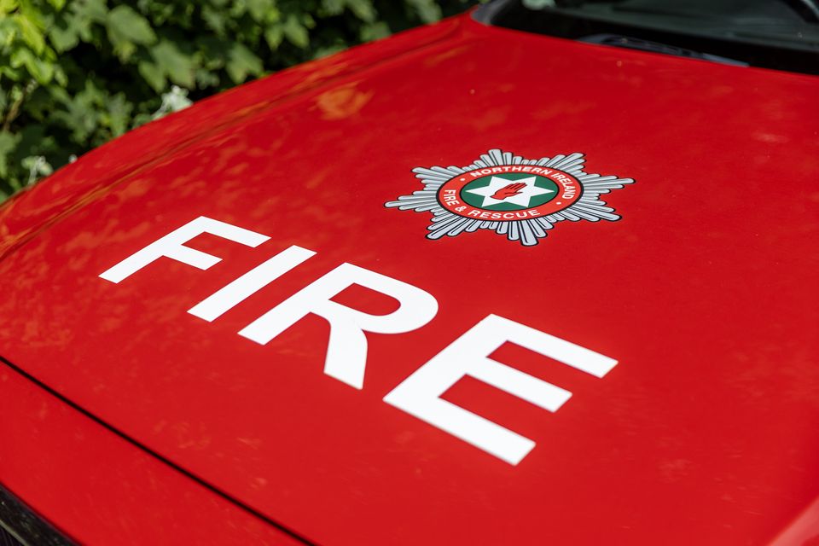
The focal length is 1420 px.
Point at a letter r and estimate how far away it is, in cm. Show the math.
Pixel: (346, 318)
Edges: (239, 332), (437, 306)
Apparent size = sqrt((437 - 239)**2 + (332 - 306)**2) = 200 px
Actual size ~ 19.6 cm
Distance = focal length * actual size / apparent size = 1420 * 19.6 / 200 = 139.2 cm
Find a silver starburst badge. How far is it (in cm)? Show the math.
Pixel: (511, 195)
Edges: (385, 204), (632, 182)
Apparent size = sqrt((632 - 385)**2 + (204 - 182)**2) = 248 px
Actual size ~ 27.1 cm
Distance = focal length * actual size / apparent size = 1420 * 27.1 / 248 = 155.2 cm
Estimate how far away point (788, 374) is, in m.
1.270
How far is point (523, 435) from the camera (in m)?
1.253
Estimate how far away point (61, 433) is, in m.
1.359
